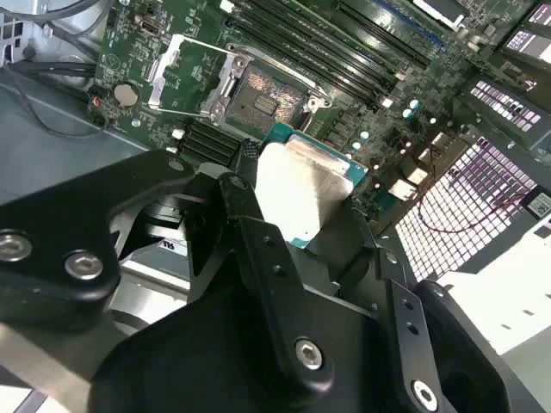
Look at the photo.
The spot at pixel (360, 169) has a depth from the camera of 0.143 m.
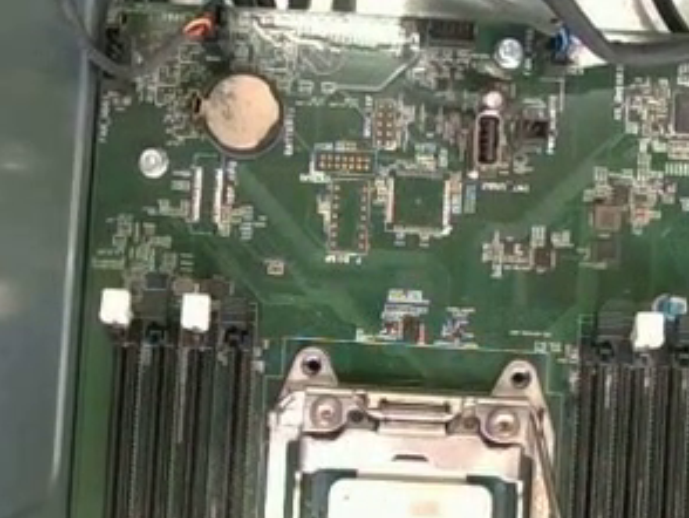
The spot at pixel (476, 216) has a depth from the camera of 0.251 m.
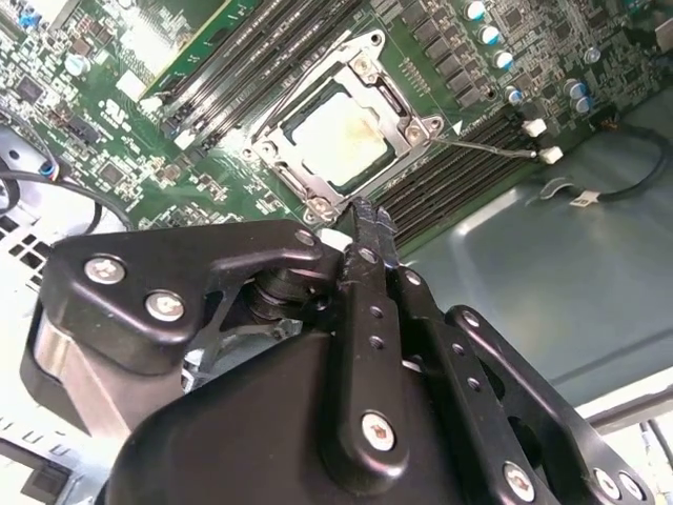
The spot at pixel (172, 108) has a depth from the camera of 0.224 m.
